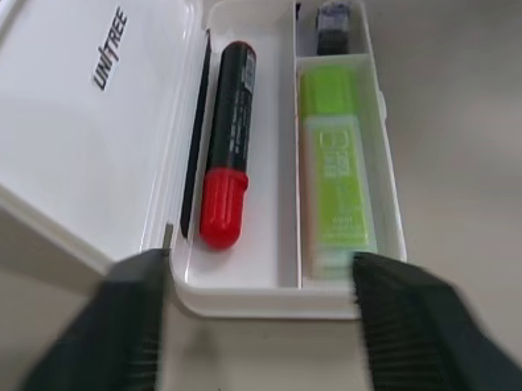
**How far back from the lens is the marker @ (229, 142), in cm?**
Its depth is about 21.5 centimeters.

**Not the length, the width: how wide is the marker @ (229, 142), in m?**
Best guess: 0.016 meters.

